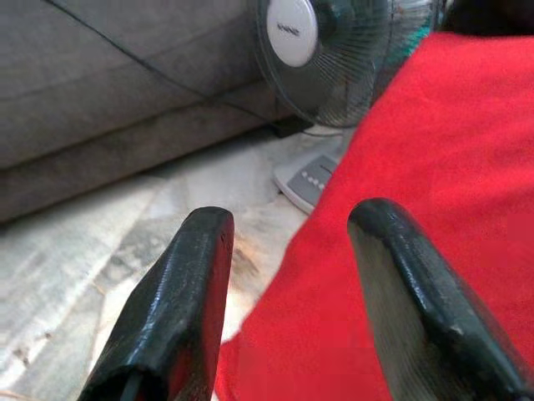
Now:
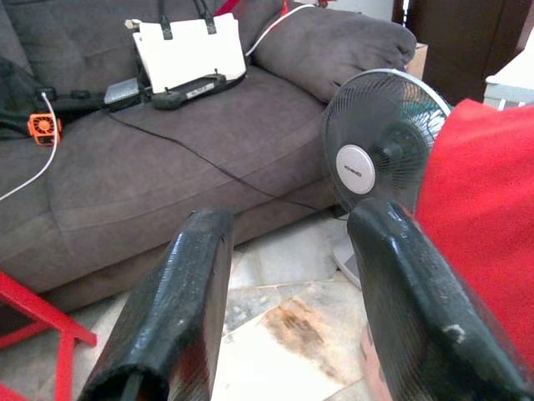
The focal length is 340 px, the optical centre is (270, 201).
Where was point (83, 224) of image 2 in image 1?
out of view
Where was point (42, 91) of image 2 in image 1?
out of view
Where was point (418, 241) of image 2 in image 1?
on the gripper
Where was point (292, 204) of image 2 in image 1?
[222, 111]
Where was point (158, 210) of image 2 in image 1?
[21, 96]
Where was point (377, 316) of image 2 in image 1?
on the gripper
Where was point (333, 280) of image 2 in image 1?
[273, 204]
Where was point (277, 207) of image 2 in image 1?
[203, 114]
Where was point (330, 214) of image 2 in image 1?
[273, 135]
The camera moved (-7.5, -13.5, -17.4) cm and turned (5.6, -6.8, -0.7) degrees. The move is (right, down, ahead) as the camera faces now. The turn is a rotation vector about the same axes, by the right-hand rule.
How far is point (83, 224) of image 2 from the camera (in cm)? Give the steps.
Match in image 1: out of view, so can't triangulate
Estimated depth ≈ 71.1 cm
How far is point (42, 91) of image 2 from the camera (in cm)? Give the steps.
Match in image 1: out of view, so can't triangulate
Estimated depth ≈ 86.2 cm
